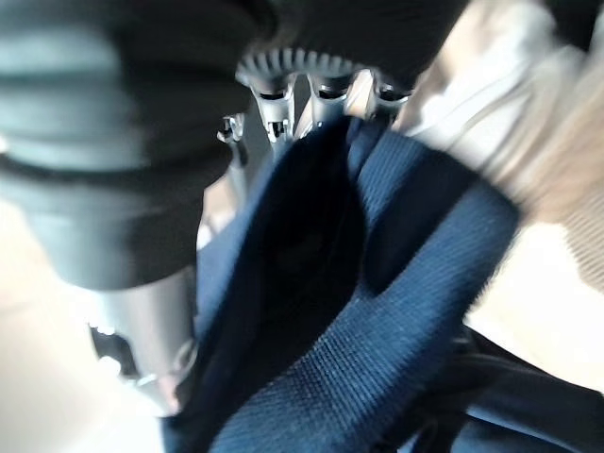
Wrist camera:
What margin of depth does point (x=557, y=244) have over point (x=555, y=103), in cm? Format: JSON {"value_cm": 5.3}
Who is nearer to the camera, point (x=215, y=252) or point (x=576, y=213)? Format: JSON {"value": "point (x=215, y=252)"}
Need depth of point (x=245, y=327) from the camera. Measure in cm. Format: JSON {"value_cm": 9.7}
